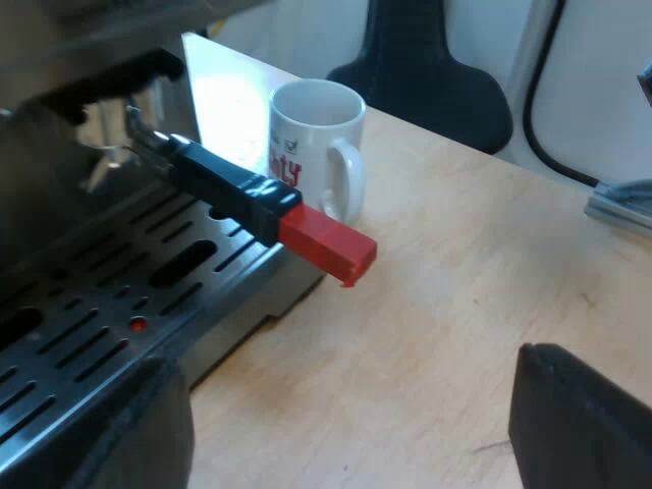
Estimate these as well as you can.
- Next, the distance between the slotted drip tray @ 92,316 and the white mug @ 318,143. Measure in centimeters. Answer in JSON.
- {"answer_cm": 22.2}
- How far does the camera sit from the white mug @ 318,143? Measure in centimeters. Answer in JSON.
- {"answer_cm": 49.8}
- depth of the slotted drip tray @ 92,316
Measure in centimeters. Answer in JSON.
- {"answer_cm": 37.7}
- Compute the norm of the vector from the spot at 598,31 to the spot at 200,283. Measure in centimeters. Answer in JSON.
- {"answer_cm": 109.6}
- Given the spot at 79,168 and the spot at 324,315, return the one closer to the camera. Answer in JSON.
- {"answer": "spot at 79,168"}
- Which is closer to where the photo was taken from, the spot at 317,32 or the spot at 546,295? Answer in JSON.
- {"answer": "spot at 546,295"}
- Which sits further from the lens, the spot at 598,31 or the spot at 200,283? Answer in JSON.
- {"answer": "spot at 598,31"}
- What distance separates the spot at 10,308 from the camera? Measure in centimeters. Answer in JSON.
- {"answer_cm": 37.2}
